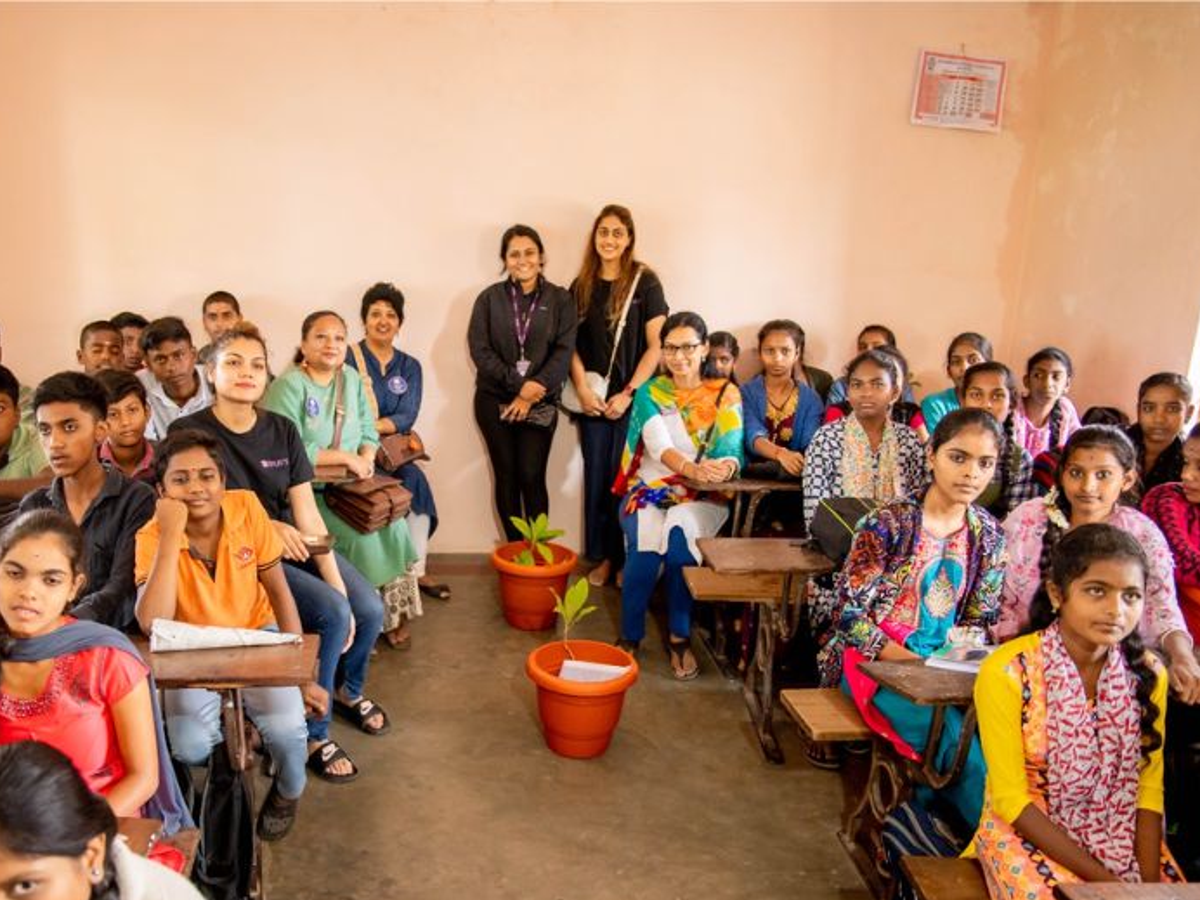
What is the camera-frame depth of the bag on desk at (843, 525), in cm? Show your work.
Edges: (872, 500), (832, 564)
Physical size across the view ≈ 26.8 cm
Size in pixels = √((872 - 832)² + (564 - 500)²) = 75 px
Focal length ≈ 1020 px
Depth = focal length · physical size / size in pixels = 1020 · 26.8 / 75 = 364.5 cm
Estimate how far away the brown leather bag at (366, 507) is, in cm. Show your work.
Edges: (327, 507), (409, 492)
Physical size across the view ≈ 34.3 cm
Size in pixels = √((409 - 327)² + (507 - 492)²) = 83 px
Depth = focal length · physical size / size in pixels = 1020 · 34.3 / 83 = 421.5 cm
